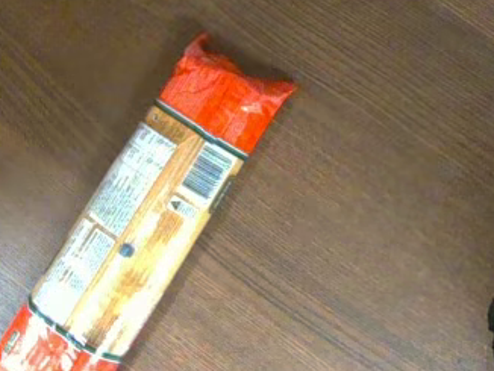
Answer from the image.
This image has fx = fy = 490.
The printed snack packet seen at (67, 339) is to the right of the end effector, true?
No.
How much further along its pointing direction must the tool tip go to reach the level of the printed snack packet in millimetres?
About 182 mm.
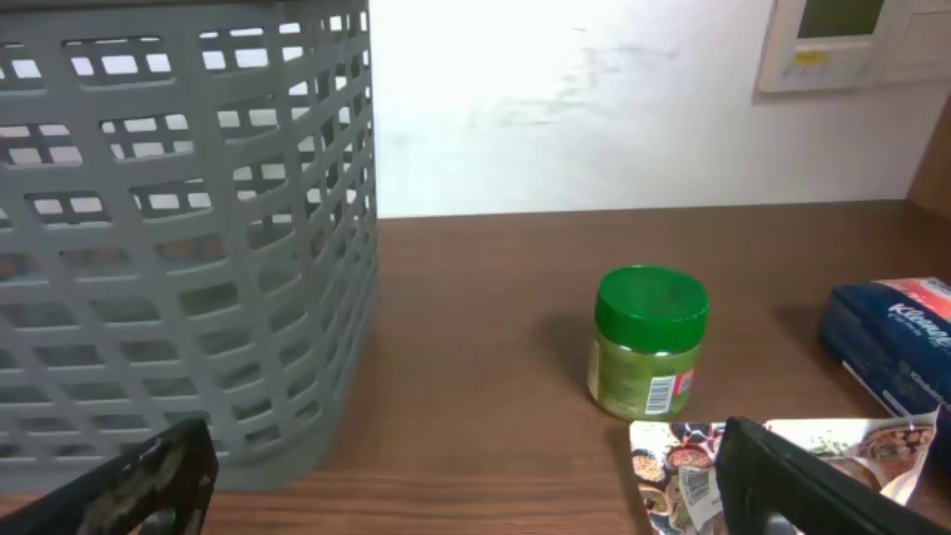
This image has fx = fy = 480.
The green-lidded jar is to the right of the end effector, true?
Yes.
How much further along its pointing direction must the tool tip go to reach the level of the green-lidded jar in millimetres?
About 175 mm.
